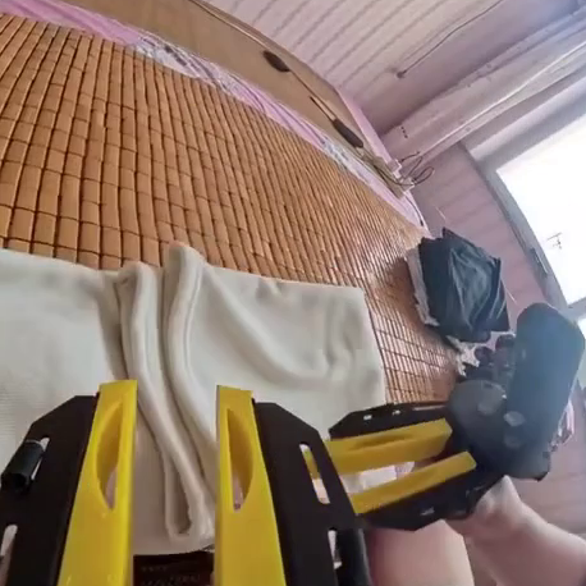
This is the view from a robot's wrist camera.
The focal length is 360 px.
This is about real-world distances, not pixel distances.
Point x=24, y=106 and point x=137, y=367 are 42 centimeters apart.
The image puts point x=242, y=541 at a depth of 6 centimeters.
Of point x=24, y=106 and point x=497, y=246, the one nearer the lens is point x=24, y=106.
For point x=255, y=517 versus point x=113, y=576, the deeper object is point x=255, y=517.
